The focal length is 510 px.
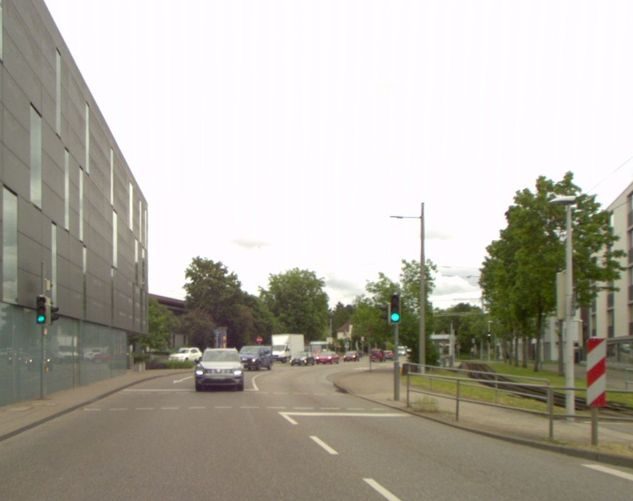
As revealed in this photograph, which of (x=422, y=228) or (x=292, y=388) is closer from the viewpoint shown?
(x=292, y=388)

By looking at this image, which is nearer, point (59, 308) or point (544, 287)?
point (59, 308)

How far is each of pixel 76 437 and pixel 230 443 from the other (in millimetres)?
3135

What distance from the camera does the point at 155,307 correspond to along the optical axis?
4179 cm

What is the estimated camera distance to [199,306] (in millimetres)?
61167

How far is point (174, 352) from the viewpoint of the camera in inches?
2207

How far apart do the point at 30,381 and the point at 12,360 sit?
1.58 meters

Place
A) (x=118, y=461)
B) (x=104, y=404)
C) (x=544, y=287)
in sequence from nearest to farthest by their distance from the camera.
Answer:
(x=118, y=461) < (x=104, y=404) < (x=544, y=287)

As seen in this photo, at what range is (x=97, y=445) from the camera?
26.6ft

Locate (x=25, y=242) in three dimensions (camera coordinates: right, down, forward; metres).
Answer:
(-8.79, -0.35, 14.27)

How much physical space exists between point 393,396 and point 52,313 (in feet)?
35.4

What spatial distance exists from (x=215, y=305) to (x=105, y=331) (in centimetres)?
4100

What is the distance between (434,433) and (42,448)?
23.1 feet

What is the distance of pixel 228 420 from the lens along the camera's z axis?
9.93 meters

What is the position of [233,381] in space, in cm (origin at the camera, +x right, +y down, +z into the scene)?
(-353, 535, 2038)

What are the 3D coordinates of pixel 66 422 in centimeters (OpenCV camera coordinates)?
(-590, 393, 1068)

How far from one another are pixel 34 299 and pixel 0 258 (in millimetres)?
2563

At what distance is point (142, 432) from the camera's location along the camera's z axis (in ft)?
30.9

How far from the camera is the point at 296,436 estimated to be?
8.39 m

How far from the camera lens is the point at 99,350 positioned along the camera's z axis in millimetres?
22707

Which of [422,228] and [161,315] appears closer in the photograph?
[422,228]

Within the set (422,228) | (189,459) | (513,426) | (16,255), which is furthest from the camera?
(422,228)

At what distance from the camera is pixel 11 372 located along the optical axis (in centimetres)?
1274
